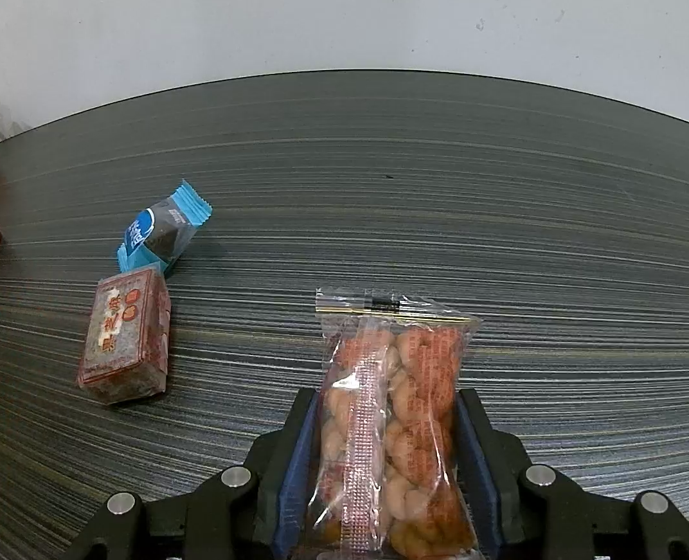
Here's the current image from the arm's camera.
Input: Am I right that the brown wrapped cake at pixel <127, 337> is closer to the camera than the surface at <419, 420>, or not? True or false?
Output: false
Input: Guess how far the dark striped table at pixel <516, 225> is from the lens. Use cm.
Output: 20.3 centimeters
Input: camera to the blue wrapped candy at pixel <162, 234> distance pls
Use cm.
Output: 18.2 centimeters
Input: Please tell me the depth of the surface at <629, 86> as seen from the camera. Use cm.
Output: 30.6 centimeters
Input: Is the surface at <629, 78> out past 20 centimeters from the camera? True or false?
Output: true
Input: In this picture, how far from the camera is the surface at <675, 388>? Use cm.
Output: 12.8 centimeters
